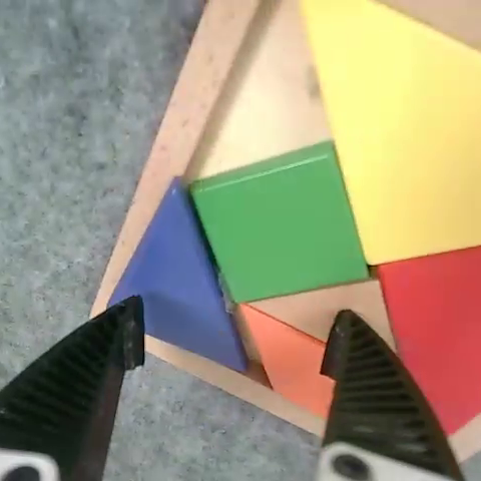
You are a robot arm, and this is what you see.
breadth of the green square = 3.5 centimetres
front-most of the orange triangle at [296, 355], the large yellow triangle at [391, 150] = the large yellow triangle
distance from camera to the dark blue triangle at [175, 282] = 12.4 centimetres
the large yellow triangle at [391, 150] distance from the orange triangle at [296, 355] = 6.1 centimetres
